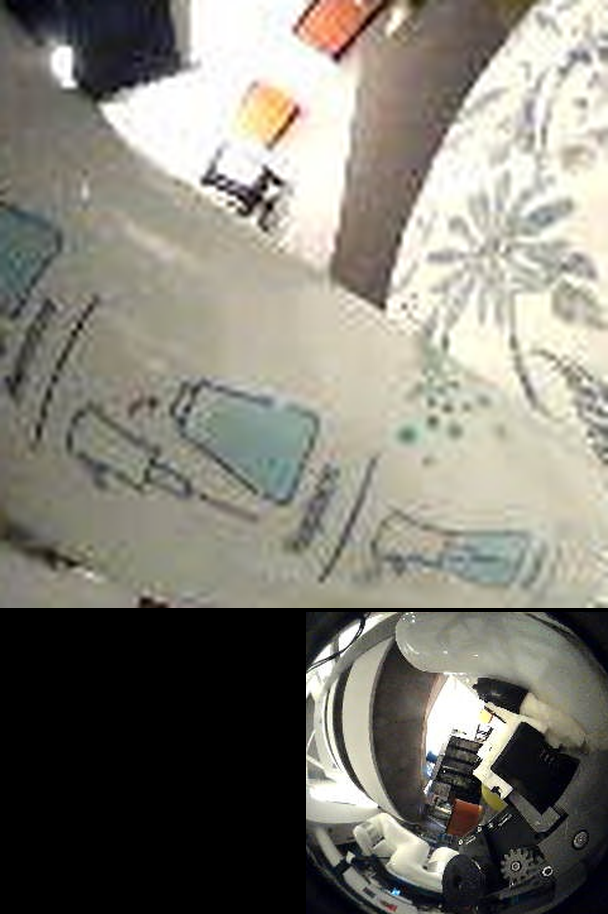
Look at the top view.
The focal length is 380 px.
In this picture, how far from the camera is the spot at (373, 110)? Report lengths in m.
Estimated at 2.975 meters.
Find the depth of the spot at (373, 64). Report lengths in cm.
368.6 centimeters or so.
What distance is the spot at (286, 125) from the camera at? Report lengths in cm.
About 504.0 centimeters from the camera.
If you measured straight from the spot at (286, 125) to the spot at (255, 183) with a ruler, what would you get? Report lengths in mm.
Estimated: 1113 millimeters.
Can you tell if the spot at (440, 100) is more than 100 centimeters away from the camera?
Yes
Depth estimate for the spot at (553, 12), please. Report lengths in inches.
8.8 inches.
